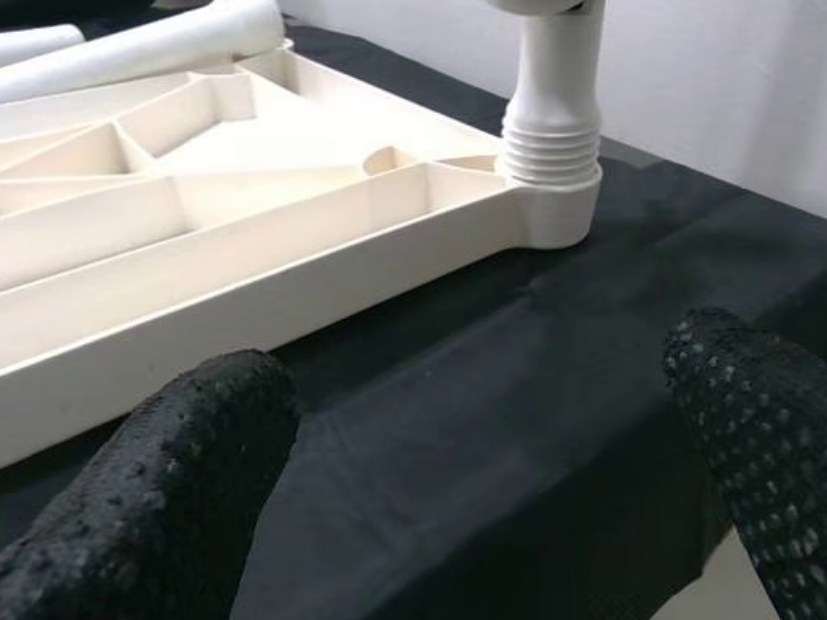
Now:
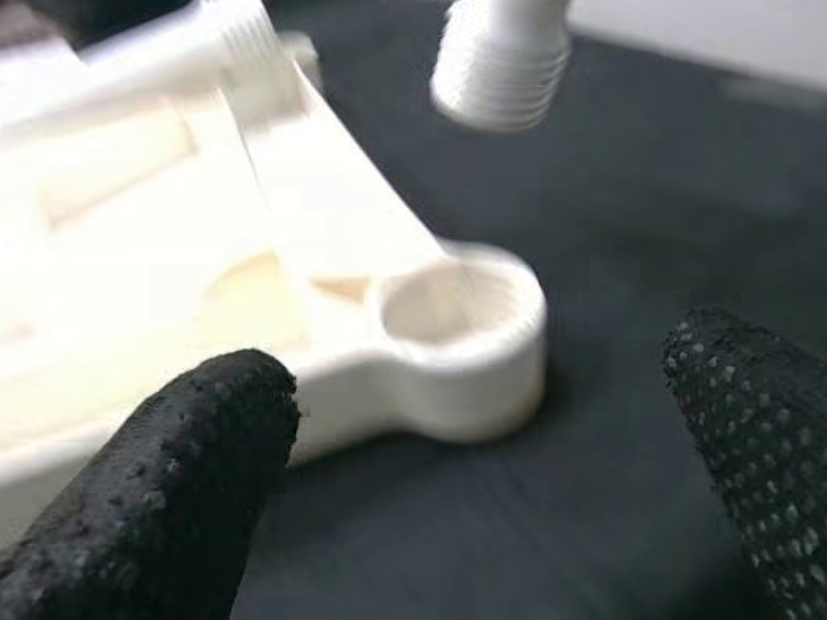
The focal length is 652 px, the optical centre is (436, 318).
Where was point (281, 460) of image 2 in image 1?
on the gripper
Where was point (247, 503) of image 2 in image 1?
on the gripper
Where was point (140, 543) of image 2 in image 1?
on the gripper
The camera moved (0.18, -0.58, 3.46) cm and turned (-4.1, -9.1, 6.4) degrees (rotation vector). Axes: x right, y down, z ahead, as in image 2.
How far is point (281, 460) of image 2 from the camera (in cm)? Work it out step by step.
Match in image 1: it moves with the camera, so can't triangulate
Depth ~ 9.6 cm
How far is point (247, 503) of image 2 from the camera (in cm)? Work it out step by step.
Match in image 1: it moves with the camera, so can't triangulate
Depth ~ 8.2 cm
